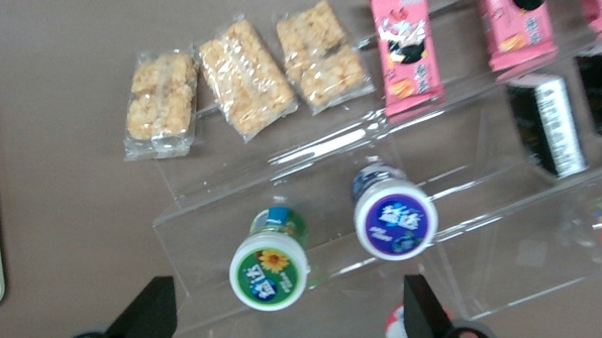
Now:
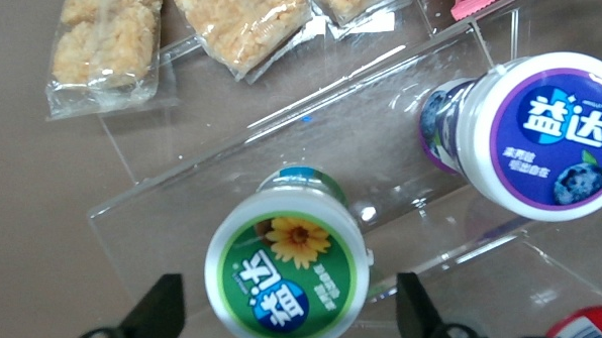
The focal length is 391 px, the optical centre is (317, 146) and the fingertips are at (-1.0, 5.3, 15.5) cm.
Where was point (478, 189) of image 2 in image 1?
[359, 242]
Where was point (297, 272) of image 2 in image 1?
[273, 275]
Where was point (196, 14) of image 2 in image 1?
[221, 93]
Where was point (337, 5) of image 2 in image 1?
[312, 102]
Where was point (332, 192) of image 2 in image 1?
[296, 228]
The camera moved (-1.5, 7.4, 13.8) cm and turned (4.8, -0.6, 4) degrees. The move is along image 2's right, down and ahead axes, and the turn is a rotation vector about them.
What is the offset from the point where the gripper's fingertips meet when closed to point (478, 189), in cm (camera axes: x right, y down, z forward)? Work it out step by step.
Match in image 1: (359, 242)
Lens distortion: small
With the camera's turn undone = (359, 242) rotated by (-4.8, 0.6, -4) degrees = (372, 274)
Disparity in x = 372 - 478 = -106 px
Pixels from centre = 372 - 317 = 55 px
Depth = (focal length × move right - pixels from centre × move ahead) / disparity = (391 × (-1.5) - 55 × 13.8) / (-106) = (-586.5 - 759) / (-106) = -1345.5 / (-106) = 12.7 cm
Right of the camera = (x - centre x) × depth / focal length = (478 - 317) × 12.7 / 391 = 5.2 cm
Down from the camera = (y - centre y) × depth / focal length = (189 - 146) × 12.7 / 391 = 1.4 cm
Offset = (right, down, depth) - fingertips = (5.2, 1.4, 12.7) - (-1.0, 5.3, 15.5) = (6.2, -3.9, -2.8) cm
If I closed now, would that point be between the fingertips? no
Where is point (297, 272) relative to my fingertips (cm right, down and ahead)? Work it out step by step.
Match in image 1: (273, 275)
Lens distortion: small
With the camera's turn undone = (273, 275) rotated by (-4.8, 0.6, -4) degrees = (286, 315)
Disparity in y = 315 - 272 = 43 px
Pixels from centre = 315 - 146 = 169 px
Depth = (focal length × move down - pixels from centre × move ahead) / disparity = (391 × 7.4 - 169 × 13.8) / 43 = (2893.4 - 2332.2) / 43 = 561.2 / 43 = 13.1 cm
Right of the camera = (x - centre x) × depth / focal length = (297 - 317) × 13.1 / 391 = -0.7 cm
Down from the camera = (y - centre y) × depth / focal length = (272 - 146) × 13.1 / 391 = 4.2 cm
Offset = (right, down, depth) - fingertips = (-0.7, 4.2, 13.1) - (-1.0, 5.3, 15.5) = (0.3, -1.1, -2.4) cm
If I closed now, would that point be between the fingertips? maybe
